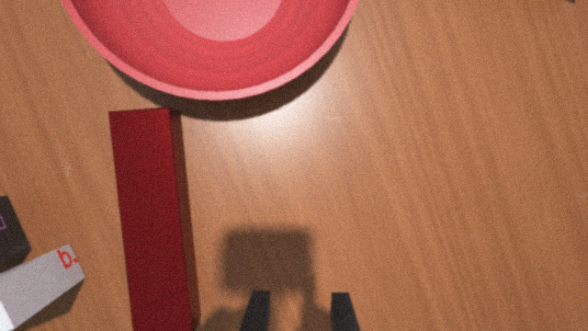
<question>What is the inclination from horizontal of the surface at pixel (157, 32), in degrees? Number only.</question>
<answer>33</answer>
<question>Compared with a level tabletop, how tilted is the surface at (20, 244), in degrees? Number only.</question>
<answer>90</answer>
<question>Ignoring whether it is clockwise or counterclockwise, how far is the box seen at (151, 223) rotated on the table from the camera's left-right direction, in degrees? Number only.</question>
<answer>85</answer>
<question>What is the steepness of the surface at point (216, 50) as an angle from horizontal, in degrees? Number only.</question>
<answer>28</answer>
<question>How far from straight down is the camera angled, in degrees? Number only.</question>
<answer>5</answer>
